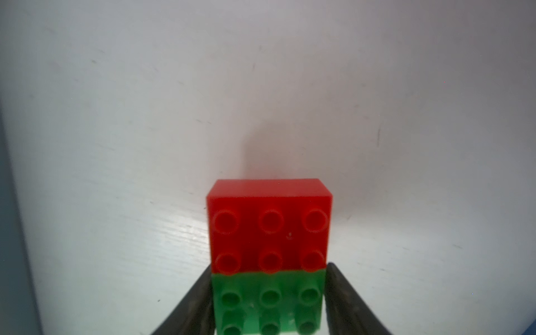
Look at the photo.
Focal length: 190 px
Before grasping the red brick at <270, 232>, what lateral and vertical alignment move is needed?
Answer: left: 0.0 cm / up: 3.9 cm
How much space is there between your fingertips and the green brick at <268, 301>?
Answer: 2.2 cm
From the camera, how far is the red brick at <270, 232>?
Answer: 6.6 cm
